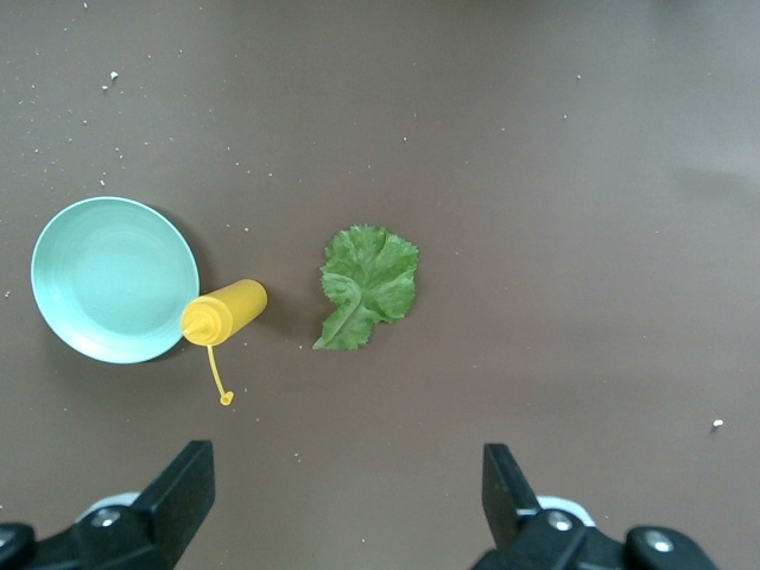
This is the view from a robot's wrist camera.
Operator: In the horizontal range covered by the yellow squeeze bottle at x=215, y=315 and the green lettuce leaf, is the yellow squeeze bottle at x=215, y=315 at the left or right end?
Robot: left
Operator: To place a caption next to the yellow squeeze bottle at x=215, y=315 outside the gap between the yellow squeeze bottle at x=215, y=315 and the gripper, should it sit to the right or left of the yellow squeeze bottle at x=215, y=315?
Robot: left
